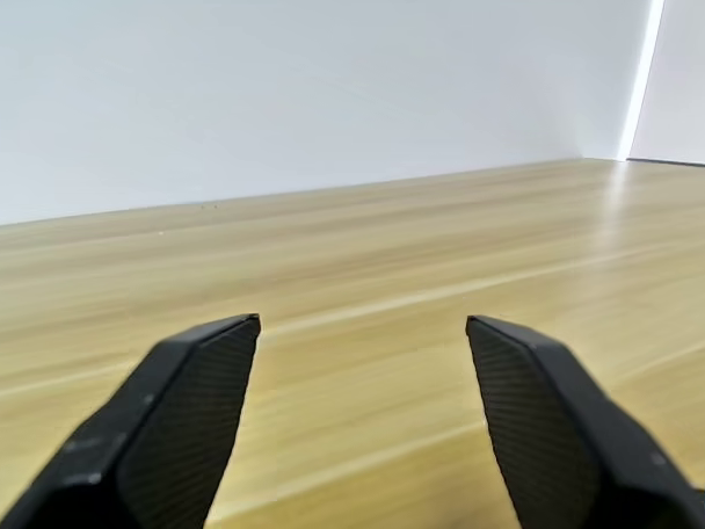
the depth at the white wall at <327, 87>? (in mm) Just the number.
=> 545
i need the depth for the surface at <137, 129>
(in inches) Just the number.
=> 19.3
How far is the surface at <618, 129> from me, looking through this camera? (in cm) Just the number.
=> 73.7
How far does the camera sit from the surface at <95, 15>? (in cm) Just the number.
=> 43.2
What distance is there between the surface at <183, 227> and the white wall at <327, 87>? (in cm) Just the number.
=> 29.7
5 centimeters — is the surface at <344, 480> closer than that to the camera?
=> no
